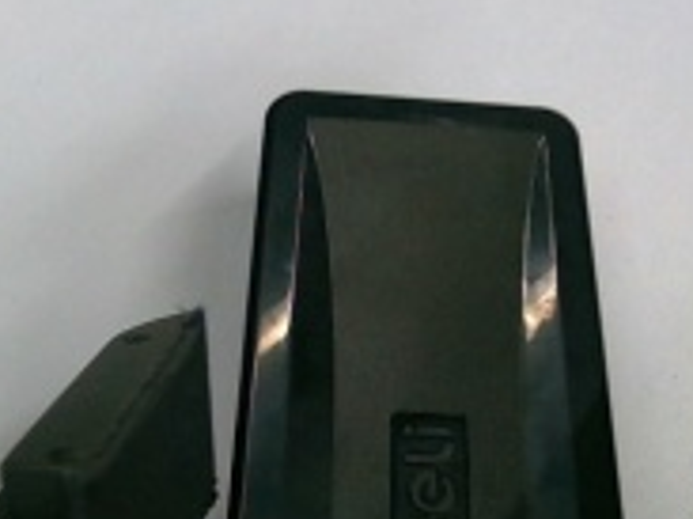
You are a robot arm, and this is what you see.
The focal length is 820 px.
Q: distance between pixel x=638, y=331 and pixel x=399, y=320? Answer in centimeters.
Roughly 5.7 cm.
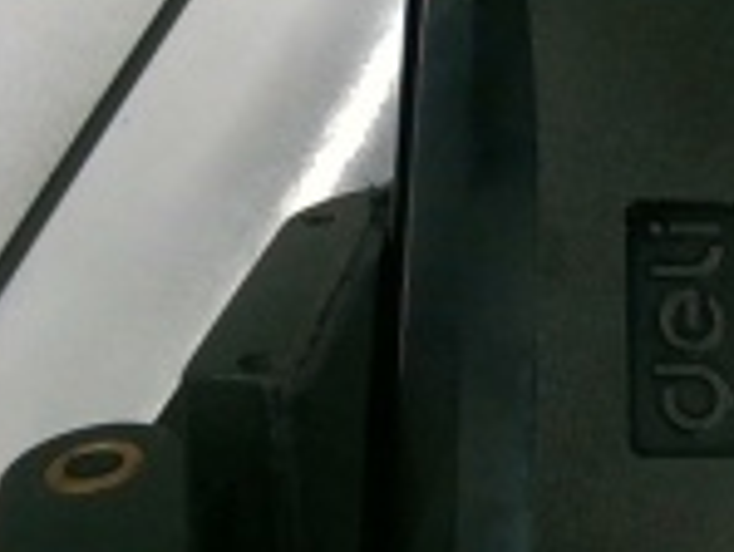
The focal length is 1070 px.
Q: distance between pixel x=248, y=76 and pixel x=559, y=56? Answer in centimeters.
Roughly 9.0 cm.
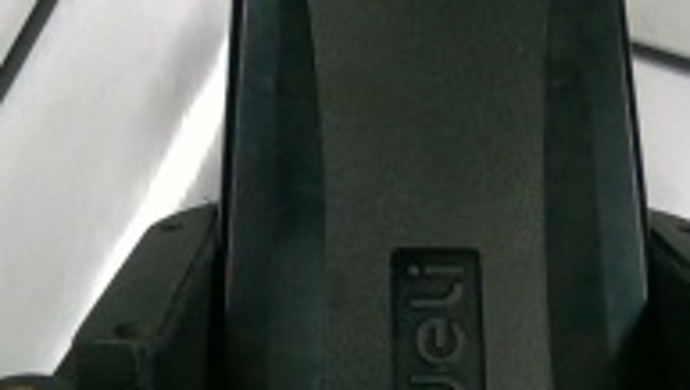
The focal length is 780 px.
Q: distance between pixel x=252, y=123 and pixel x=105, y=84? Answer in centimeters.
Roughly 6.4 cm.
